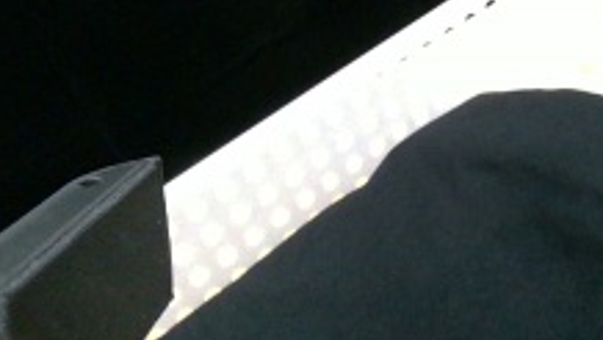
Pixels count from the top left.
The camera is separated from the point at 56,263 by 72 millimetres.
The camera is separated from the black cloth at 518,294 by 197 millimetres.
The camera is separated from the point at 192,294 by 282 millimetres.
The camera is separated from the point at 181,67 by 1043 millimetres.
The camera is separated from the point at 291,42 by 1114 millimetres.
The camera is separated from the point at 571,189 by 199 millimetres.
